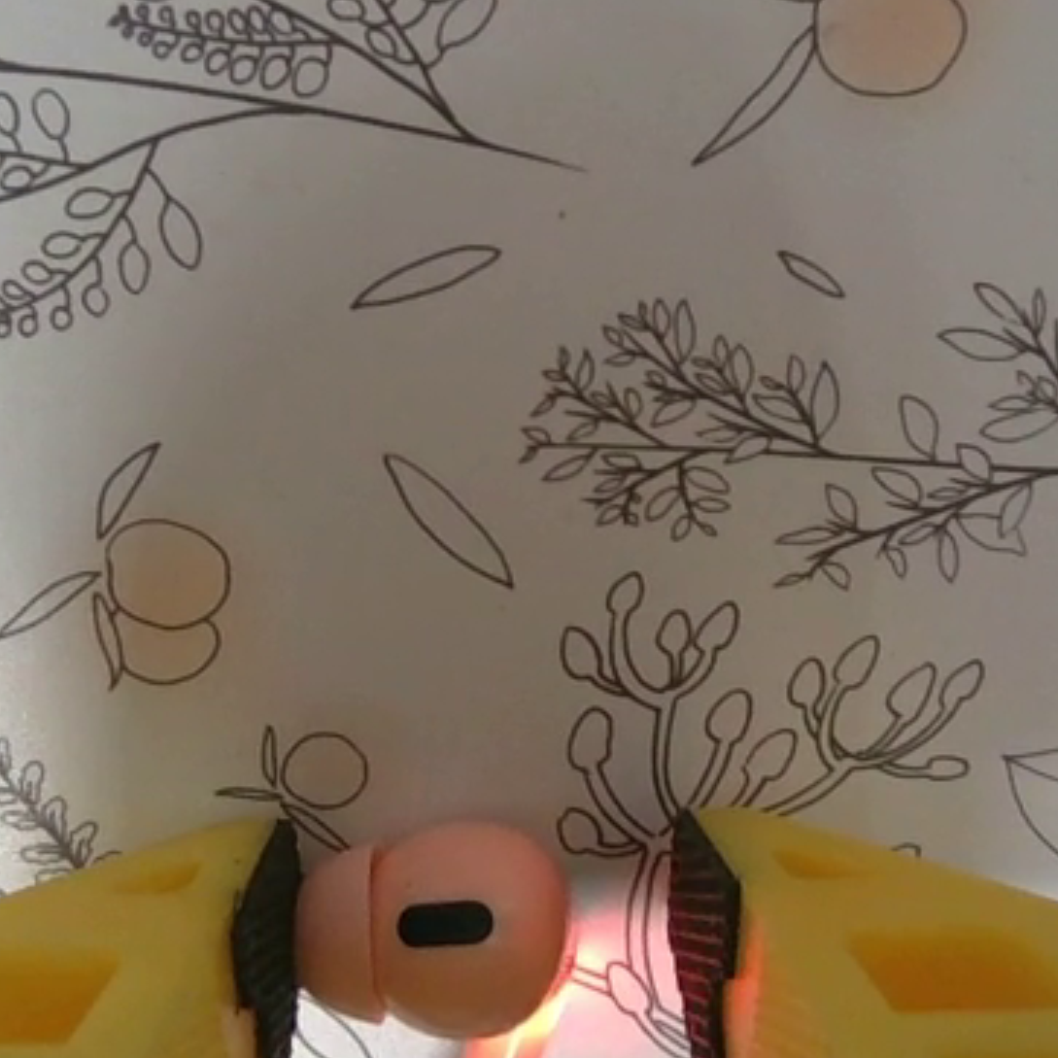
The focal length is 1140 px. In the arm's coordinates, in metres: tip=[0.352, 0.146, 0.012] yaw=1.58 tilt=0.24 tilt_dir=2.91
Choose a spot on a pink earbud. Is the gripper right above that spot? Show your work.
Pink earbud: at (438, 928)
Spot straight below the gripper: (489, 864)
Error right in the image ~ -0.004 m
Error up in the image ~ -0.001 m
Image right, in the arm's axes = (cos(yaw), sin(yaw)) = (cos(1.58), sin(1.58)) = (-0.009, 1.000)
Image up, in the arm's axes = (-sin(yaw), cos(yaw)) = (-1.000, -0.009)
Move = error right * image right + error up * image up = -0.004 * (-0.009, 1.000) + (-0.001) * (-1.000, -0.009) = (0.001, -0.004) m
Target = tip + move = (0.352, 0.146) + (0.001, -0.004) = (0.353, 0.142) m
Distance to move = sqrt(0.001**2 + (-0.004)**2) = 0.004 m
Lined up (within 0.02 m)? 0.004 < 0.02, so yes
